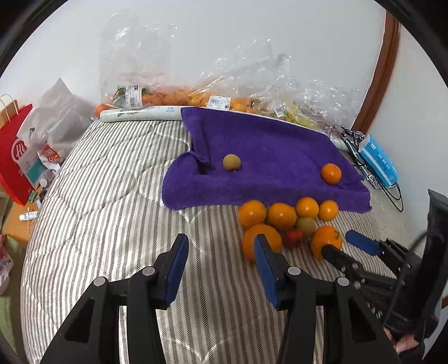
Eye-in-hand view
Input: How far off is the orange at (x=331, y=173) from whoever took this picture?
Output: About 26.9 centimeters
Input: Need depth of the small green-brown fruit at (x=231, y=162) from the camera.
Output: About 24.4 centimeters
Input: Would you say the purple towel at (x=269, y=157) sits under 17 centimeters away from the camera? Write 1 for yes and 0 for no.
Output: 0
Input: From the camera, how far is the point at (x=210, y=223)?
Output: About 20.0 centimeters
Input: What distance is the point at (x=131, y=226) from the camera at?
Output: About 17.6 centimeters
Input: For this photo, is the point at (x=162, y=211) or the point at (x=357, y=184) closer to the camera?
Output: The point at (x=162, y=211)
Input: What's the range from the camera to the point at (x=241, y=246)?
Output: About 18.6 centimeters
